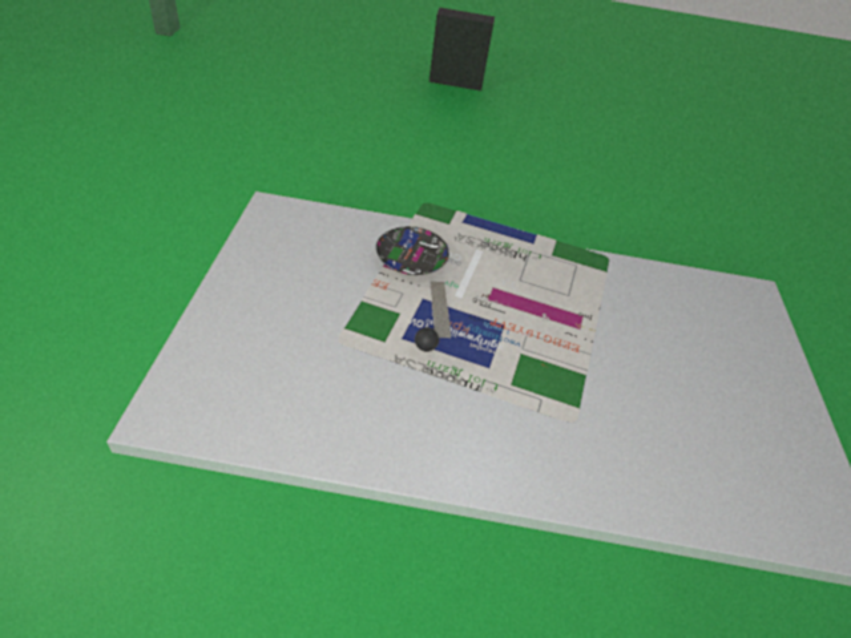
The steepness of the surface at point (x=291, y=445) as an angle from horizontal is 0°.
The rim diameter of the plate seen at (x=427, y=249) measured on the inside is 5.3 in.
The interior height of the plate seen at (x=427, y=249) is 0.6 in.
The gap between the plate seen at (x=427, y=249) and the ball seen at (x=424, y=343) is 5.3 in.
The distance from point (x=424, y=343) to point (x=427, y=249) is 10.4 in.
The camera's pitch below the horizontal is 46°.
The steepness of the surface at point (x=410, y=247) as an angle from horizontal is 0°.
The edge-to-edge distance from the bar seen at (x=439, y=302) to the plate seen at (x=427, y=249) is 0.5 in.
